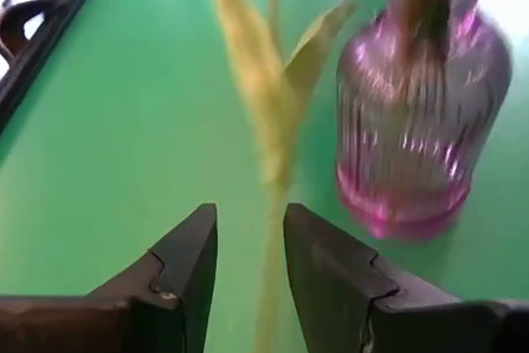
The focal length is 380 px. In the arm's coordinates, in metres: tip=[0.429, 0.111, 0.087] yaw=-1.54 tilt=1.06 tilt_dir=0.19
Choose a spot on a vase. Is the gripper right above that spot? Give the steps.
Vase: at (424, 84)
Where the gripper would land: (296, 318)
Error right in the picture ≈ 0.060 m
Error up in the picture ≈ 0.046 m
Picture right, in the arm's axes = (cos(yaw), sin(yaw)) = (cos(-1.54), sin(-1.54)) = (0.031, -1.000)
Picture up, in the arm's axes = (-sin(yaw), cos(yaw)) = (1.000, 0.031)
Move = error right · picture right + error up · picture up = 0.060 · (0.031, -1.000) + 0.046 · (1.000, 0.031) = (0.048, -0.059) m
New position = tip + move = (0.429, 0.111) + (0.048, -0.059) = (0.477, 0.052) m
Length of the move = √(0.048² + (-0.059)²) = 0.076 m
Lined up (within 0.02 m)? 0.076 ≥ 0.02, so no
